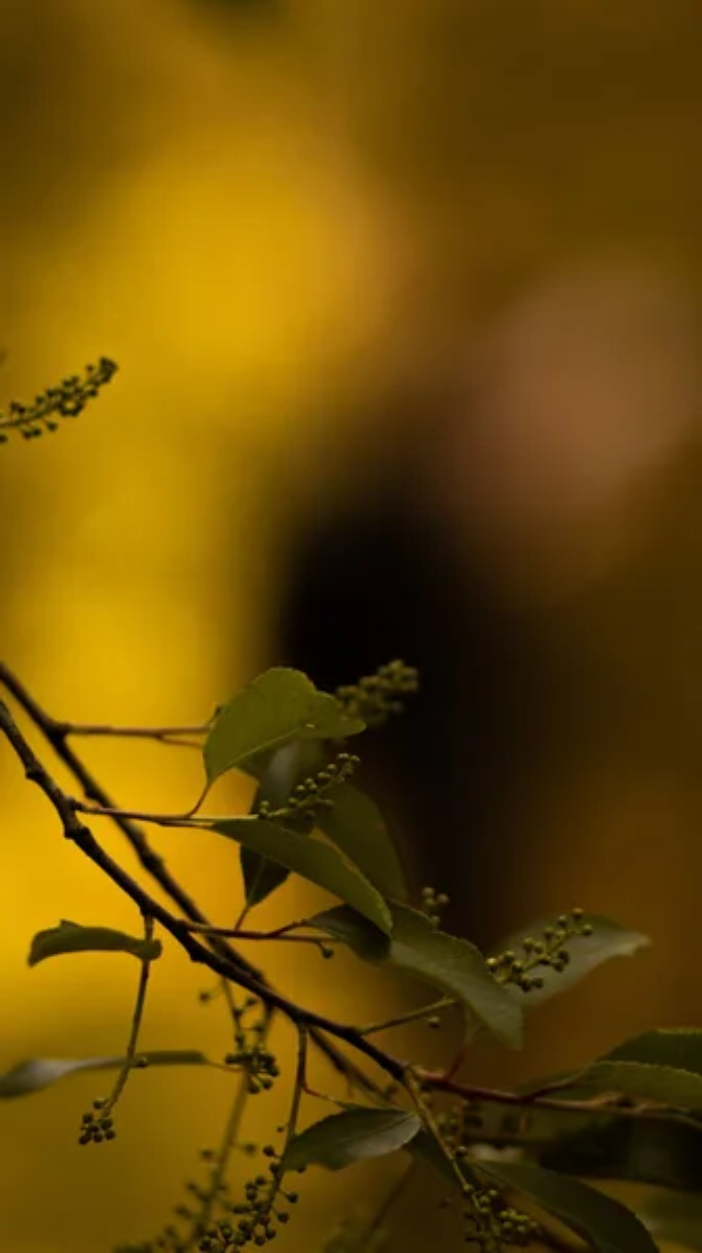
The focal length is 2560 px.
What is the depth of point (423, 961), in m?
0.771
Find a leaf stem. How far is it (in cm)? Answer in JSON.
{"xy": [408, 1015], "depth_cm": 78.7}
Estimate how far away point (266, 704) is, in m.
0.780
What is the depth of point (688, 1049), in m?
0.834
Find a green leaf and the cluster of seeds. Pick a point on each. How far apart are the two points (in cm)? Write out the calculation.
Green leaf: at (433, 963), depth: about 77.1 cm
Cluster of seeds: at (540, 953), depth: about 79.1 cm
Difference across the image: about 3.4 cm
Depth difference = 79.1 - 77.1 = 2.0 cm
Straight-line distance = sqrt(difference across the image^2 + depth difference^2) = sqrt(3.4^2 + 2.0^2) = 3.9 cm
